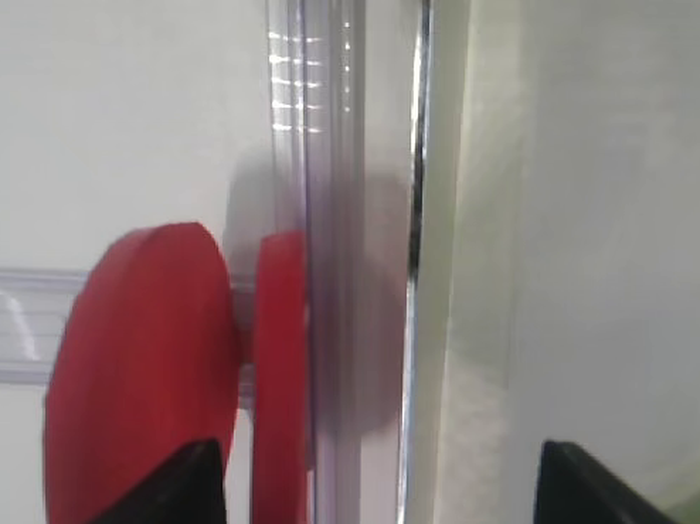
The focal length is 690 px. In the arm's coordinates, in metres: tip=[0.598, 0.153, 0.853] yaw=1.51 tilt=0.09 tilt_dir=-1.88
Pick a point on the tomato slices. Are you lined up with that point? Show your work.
Tomato slices: pixel (146, 397)
Going straight down, the gripper lands at: (398, 326)
Offset right in the picture ≈ -0.042 m
Offset up in the picture ≈ 0.009 m (measured in the arm's xy plane; from this camera angle, the point appears below the landing spot)
Picture right, in the arm's axes = (cos(yaw), sin(yaw)) = (cos(1.51), sin(1.51)) = (0.061, 0.998)
Picture up, in the arm's axes = (-sin(yaw), cos(yaw)) = (-0.998, 0.061)
Move = offset right · picture right + offset up · picture up = -0.042 · (0.061, 0.998) + 0.009 · (-0.998, 0.061) = (-0.012, -0.041) m
Target = tip + move = (0.598, 0.153) + (-0.012, -0.041) = (0.586, 0.112) m
Length of the move = √((-0.012)² + (-0.041)²) = 0.043 m
Lined up (within 0.02 m)? 0.043 ≥ 0.02, so no
